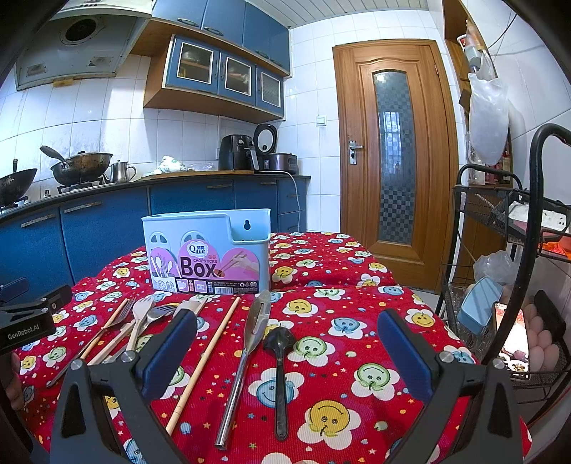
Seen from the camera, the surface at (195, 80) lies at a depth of 35.6 inches.
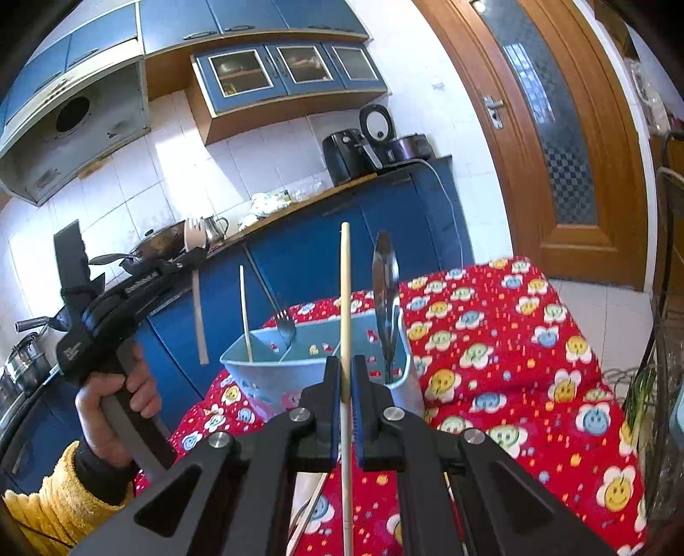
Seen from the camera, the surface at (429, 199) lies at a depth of 48.3 inches.
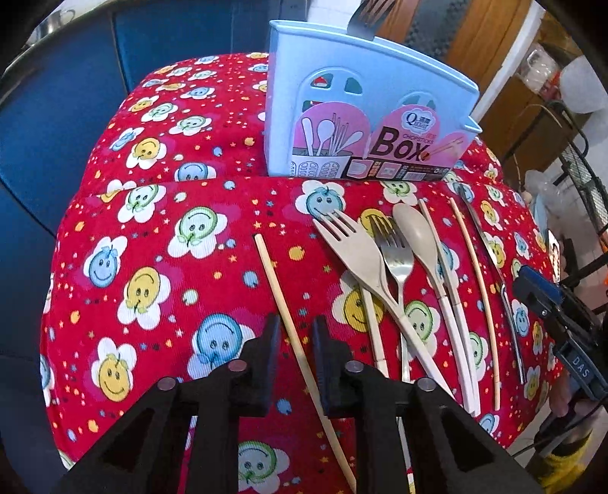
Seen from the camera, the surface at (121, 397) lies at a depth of 3.6 inches.
